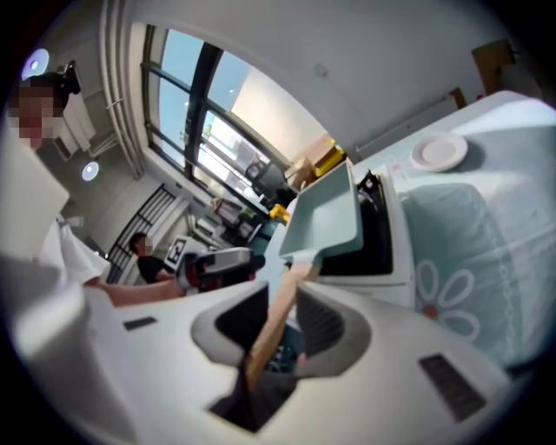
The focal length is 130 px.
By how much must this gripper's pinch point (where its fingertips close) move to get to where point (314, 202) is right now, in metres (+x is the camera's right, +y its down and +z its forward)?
(0.094, -0.094, 0.220)

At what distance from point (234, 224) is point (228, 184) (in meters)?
1.083

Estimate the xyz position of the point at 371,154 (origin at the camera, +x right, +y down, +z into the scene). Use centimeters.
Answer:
(87.1, -61.8, 102.6)

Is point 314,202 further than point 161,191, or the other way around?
point 161,191

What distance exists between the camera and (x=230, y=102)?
4.876 ft

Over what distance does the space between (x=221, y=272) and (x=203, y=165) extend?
135.74 inches

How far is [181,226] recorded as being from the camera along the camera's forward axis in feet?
14.215

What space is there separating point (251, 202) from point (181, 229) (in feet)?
10.966

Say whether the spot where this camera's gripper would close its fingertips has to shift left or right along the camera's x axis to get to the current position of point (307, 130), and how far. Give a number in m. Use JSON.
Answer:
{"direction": "right", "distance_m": 0.385}

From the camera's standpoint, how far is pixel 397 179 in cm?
27.4

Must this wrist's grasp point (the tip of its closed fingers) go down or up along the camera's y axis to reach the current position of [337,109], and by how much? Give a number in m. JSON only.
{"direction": "up", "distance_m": 1.077}

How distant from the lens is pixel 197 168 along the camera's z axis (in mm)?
2850

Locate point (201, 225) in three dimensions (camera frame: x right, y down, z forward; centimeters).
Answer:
(-292.7, 23.8, 444.8)

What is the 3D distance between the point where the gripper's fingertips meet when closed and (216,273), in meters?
0.123

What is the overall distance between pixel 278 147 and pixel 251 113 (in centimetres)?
65.2

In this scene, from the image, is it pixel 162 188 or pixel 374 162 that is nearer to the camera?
pixel 374 162

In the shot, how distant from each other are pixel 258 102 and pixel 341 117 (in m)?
1.149

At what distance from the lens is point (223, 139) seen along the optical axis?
2057 millimetres

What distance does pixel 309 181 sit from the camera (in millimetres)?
1465

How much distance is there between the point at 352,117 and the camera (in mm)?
955

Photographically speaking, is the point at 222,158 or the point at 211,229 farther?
the point at 211,229

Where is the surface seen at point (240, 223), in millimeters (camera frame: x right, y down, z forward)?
(-1090, 128, 3518)

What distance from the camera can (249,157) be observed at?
2221 millimetres

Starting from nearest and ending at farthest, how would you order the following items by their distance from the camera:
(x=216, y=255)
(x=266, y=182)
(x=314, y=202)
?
1. (x=216, y=255)
2. (x=314, y=202)
3. (x=266, y=182)

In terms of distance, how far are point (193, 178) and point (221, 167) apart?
1491 mm

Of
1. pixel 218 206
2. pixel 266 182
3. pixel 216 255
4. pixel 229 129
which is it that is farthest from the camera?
pixel 218 206

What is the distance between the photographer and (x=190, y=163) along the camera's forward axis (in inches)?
113.70
